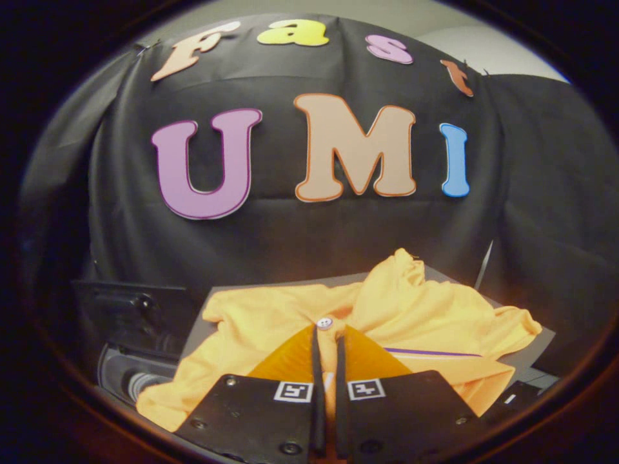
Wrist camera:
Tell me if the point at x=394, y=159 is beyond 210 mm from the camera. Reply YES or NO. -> YES
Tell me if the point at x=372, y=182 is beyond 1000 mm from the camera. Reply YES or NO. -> NO
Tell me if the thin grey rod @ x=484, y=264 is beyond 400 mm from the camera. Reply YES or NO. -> YES
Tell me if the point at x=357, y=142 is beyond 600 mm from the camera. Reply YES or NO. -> NO
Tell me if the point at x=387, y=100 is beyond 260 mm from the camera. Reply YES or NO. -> YES
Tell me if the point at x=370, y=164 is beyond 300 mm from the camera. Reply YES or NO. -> YES
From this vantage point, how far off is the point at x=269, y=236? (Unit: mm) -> 506 mm from the camera.
